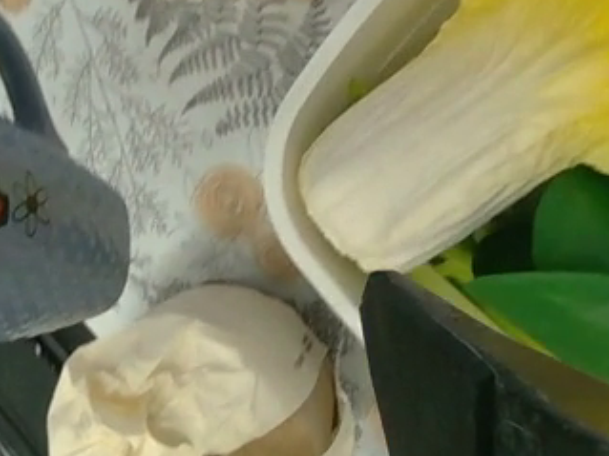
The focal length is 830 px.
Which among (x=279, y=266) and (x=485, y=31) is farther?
(x=279, y=266)

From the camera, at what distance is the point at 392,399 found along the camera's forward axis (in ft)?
0.453

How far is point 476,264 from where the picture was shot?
0.398 metres

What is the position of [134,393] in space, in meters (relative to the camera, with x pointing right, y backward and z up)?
(-0.071, -0.338, -0.069)

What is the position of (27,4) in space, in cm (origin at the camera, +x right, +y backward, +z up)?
(-16.1, -45.7, 13.0)

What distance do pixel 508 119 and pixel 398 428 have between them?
22.2 centimetres

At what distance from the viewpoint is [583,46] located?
32.5 cm

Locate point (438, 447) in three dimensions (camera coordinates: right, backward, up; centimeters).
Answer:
(1.7, -11.5, -2.9)

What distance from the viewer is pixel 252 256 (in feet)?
1.487

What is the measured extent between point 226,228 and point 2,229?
27.0cm

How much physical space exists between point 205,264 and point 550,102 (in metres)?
0.207

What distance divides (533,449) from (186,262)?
0.385m

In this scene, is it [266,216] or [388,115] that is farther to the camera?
[266,216]

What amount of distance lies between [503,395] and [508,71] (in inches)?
10.17

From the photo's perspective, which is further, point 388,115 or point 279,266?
point 279,266

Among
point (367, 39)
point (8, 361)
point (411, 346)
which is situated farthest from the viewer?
point (8, 361)

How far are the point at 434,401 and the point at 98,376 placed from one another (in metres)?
0.247

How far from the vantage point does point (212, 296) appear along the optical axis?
0.396 meters

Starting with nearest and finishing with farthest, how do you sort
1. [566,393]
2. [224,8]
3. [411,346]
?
[566,393] → [411,346] → [224,8]

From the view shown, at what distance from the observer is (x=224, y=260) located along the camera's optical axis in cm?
45.7

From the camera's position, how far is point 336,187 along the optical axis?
344mm

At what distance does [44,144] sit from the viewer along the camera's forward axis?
0.219 m

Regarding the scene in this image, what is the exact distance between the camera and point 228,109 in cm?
44.5
